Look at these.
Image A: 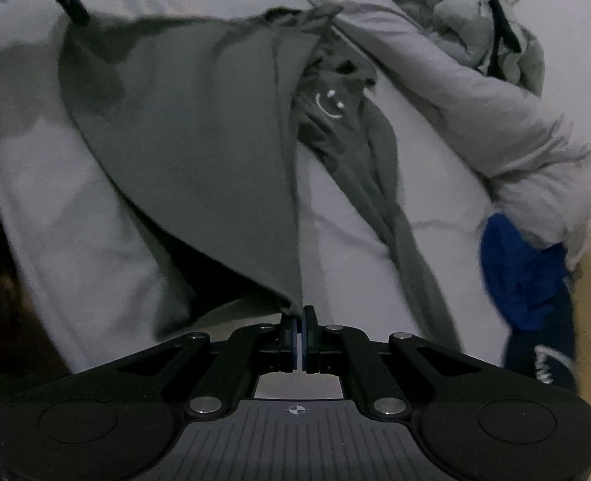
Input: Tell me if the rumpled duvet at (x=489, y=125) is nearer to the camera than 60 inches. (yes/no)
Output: yes
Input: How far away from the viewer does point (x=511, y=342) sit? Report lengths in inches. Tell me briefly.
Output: Close to 20.4 inches.
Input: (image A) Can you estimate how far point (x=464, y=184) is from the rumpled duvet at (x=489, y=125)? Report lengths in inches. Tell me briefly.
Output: roughly 6.4 inches
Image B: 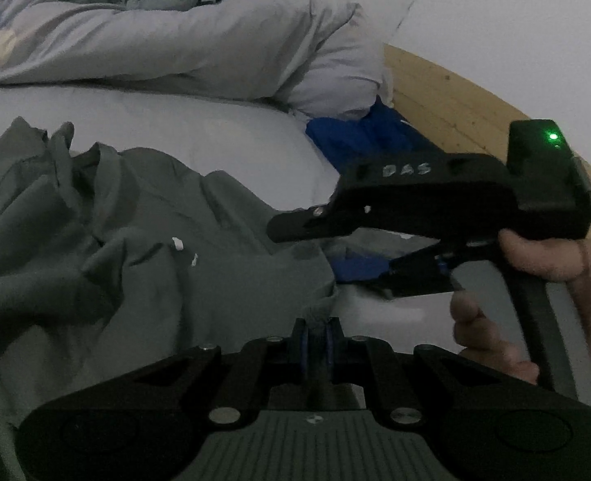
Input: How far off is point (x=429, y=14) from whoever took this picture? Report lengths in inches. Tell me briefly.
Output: Estimated at 36.9 inches.
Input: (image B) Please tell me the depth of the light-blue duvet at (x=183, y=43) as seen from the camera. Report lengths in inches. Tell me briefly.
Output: About 16.4 inches from the camera.
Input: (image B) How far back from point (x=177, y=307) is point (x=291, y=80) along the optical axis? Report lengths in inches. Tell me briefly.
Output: by 19.9 inches
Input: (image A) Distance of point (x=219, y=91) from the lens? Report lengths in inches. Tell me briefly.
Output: Maybe 12.0 inches.
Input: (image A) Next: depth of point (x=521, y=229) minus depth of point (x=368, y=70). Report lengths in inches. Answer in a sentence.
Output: I'd say 4.5 inches.
